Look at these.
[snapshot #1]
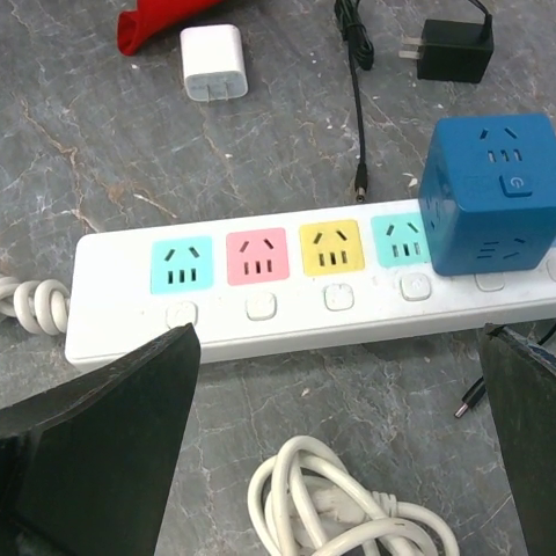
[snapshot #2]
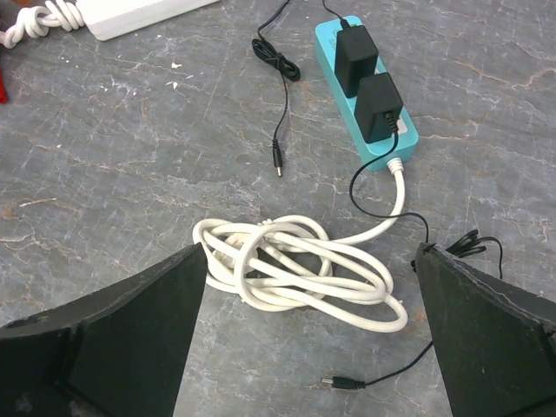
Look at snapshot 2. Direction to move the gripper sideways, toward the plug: right.
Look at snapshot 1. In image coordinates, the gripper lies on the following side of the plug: left.
